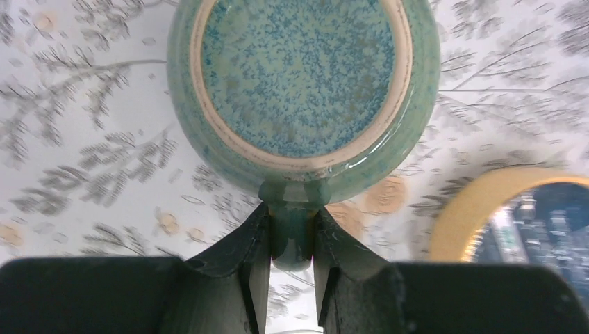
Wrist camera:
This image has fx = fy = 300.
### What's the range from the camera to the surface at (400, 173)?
0.195 m.

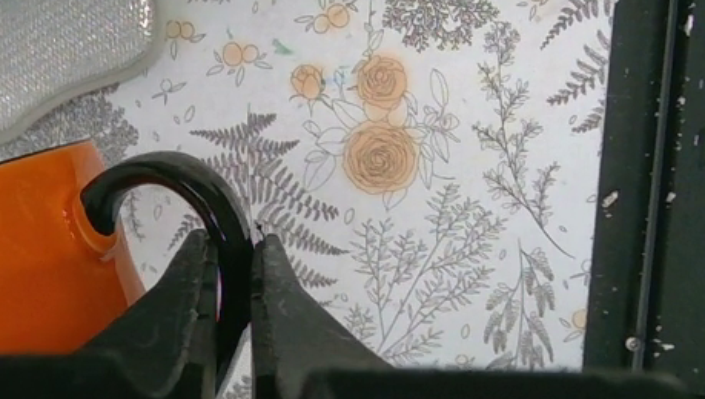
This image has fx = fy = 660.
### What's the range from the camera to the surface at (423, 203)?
0.372 m.

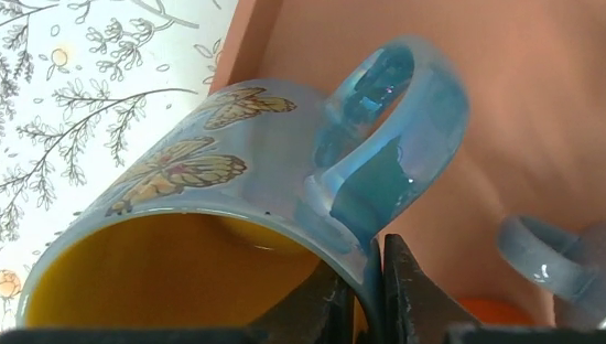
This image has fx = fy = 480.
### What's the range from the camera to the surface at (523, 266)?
0.147 m.

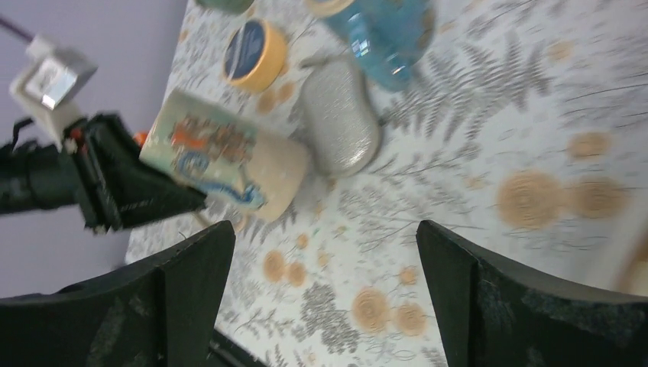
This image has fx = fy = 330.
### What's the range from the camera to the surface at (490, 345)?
0.085 m.

